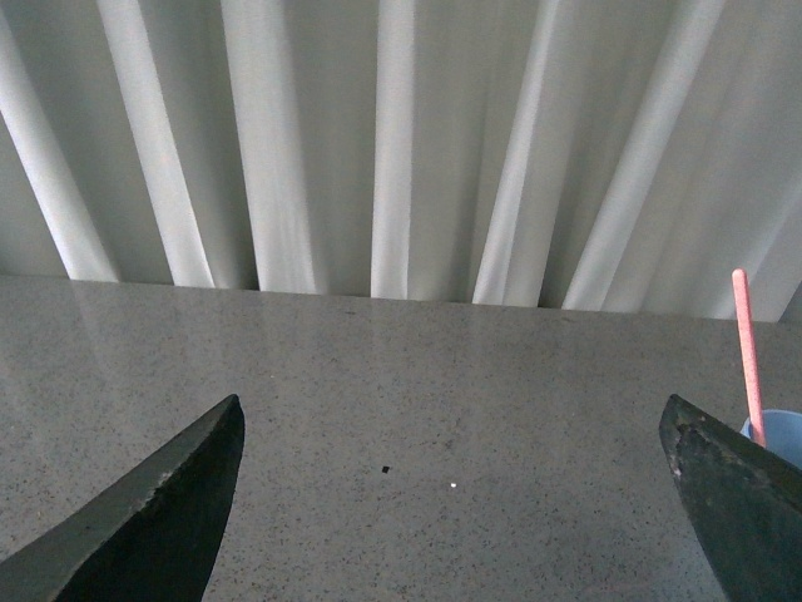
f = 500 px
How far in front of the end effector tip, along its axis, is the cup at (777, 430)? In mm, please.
188mm in the pointing direction.

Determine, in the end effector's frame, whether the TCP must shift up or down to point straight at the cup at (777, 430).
The gripper should go down.

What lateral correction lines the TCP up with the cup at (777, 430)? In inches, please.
About 10.4in right.

